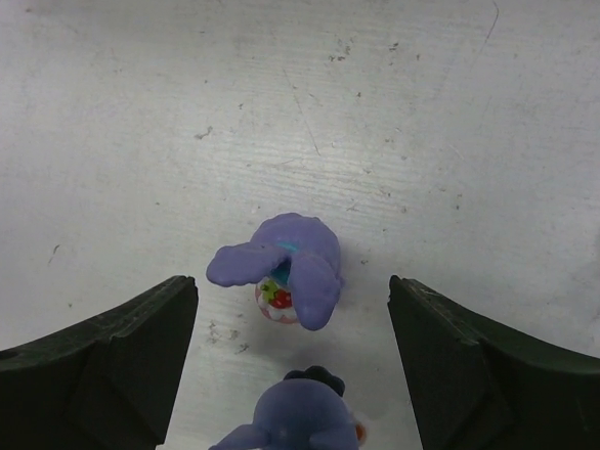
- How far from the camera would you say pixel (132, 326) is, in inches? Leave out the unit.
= 3.7
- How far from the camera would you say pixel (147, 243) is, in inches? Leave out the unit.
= 8.0
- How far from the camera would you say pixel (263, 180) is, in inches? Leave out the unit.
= 7.8
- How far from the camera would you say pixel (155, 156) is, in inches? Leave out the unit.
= 8.1
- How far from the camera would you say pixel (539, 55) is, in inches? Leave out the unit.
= 7.3
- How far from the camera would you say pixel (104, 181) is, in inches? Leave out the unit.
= 8.2
